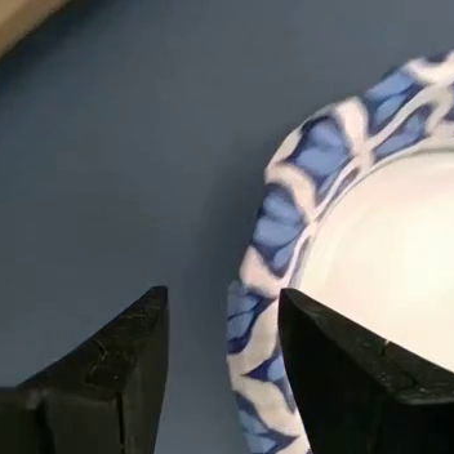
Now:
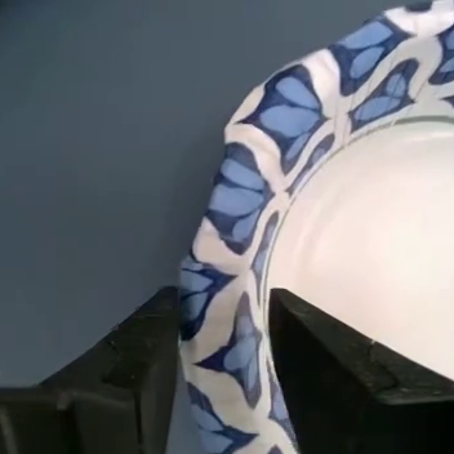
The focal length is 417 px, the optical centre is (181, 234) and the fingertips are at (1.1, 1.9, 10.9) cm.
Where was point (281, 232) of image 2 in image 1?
[311, 254]
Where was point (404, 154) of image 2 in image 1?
[421, 180]
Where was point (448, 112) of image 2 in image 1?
out of view
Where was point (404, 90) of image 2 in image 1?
[422, 127]
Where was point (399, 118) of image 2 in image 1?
[417, 148]
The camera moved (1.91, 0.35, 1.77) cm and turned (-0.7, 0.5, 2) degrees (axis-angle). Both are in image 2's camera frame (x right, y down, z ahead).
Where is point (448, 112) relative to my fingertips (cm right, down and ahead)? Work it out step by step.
In image 1: out of view, so can't triangulate
Depth by eye ≈ 13.4 cm
Right of the camera = (x − centre x) × depth ÷ focal length = (448 − 181) × 13.4 ÷ 417 = 8.6 cm
Down from the camera = (y − centre y) × depth ÷ focal length = (112 − 234) × 13.4 ÷ 417 = -3.9 cm
Offset = (right, down, depth) − fingertips = (8.6, -3.9, 13.4) − (1.1, 1.9, 10.9) = (7.5, -5.8, 2.5) cm
Between the fingers? no
